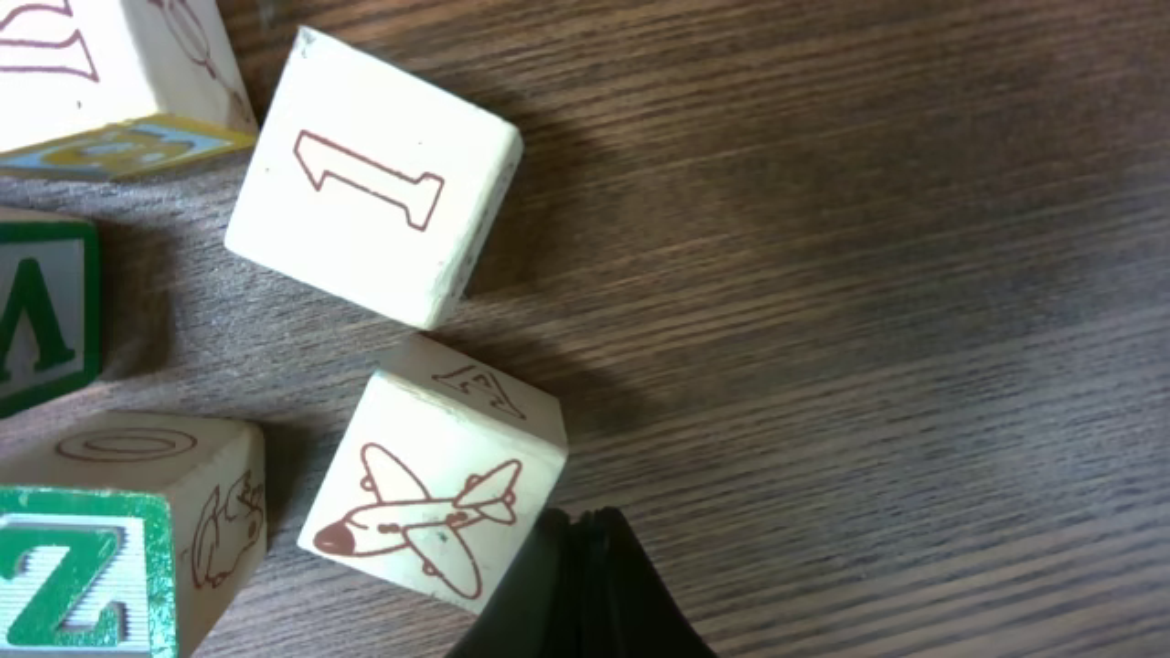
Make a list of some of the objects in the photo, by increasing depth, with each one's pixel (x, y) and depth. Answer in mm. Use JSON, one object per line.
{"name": "white wooden block", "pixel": [90, 88], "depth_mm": 70}
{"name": "white wooden block", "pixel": [370, 183], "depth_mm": 76}
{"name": "white wooden block", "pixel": [123, 534], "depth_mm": 83}
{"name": "white wooden block", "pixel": [446, 461], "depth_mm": 87}
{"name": "white wooden block", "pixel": [50, 291], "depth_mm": 92}

